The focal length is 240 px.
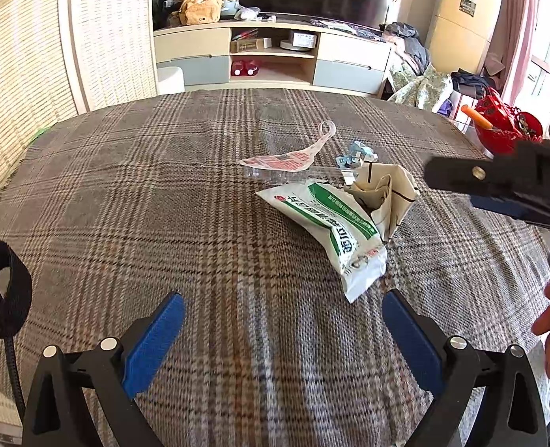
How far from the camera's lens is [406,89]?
1.212 meters

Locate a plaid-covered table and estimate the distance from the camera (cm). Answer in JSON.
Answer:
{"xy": [166, 215], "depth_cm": 21.4}

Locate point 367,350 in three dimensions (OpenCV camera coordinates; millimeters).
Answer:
(65, 90, 147)

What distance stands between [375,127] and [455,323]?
319 millimetres

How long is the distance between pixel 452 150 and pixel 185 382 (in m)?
0.516

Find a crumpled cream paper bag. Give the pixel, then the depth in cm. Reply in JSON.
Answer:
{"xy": [389, 197], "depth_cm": 18.4}

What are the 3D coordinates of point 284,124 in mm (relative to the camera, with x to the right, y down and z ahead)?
(13, -144, 332)

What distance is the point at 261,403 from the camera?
0.122 metres

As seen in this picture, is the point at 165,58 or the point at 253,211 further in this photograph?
the point at 165,58

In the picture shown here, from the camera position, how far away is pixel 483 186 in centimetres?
8.3

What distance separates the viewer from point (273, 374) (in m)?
0.135

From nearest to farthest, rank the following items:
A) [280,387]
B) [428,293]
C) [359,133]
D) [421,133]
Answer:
[280,387] → [428,293] → [359,133] → [421,133]

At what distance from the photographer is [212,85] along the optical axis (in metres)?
1.270

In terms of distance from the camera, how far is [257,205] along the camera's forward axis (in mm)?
228

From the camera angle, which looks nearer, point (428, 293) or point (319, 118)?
point (428, 293)

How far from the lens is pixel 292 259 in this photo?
7.57 inches

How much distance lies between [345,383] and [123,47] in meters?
0.984

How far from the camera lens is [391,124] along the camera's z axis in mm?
375

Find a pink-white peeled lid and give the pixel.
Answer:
(285, 161)

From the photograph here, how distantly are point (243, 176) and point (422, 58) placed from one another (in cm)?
185.9
